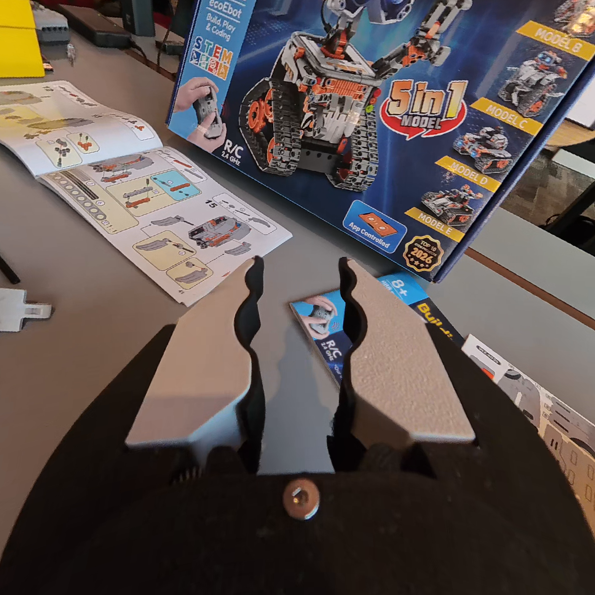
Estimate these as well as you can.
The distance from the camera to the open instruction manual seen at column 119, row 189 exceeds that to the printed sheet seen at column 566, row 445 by 5.9cm.
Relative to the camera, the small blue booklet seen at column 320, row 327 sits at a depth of 22.5cm.
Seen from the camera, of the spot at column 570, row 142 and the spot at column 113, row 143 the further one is the spot at column 113, row 143.
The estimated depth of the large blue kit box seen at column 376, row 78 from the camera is 23.0cm.
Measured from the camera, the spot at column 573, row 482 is 19.4cm away.
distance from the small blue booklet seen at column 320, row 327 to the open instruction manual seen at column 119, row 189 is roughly 21.2cm
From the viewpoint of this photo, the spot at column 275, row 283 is 24.9cm away.
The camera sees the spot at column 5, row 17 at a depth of 32.0cm.
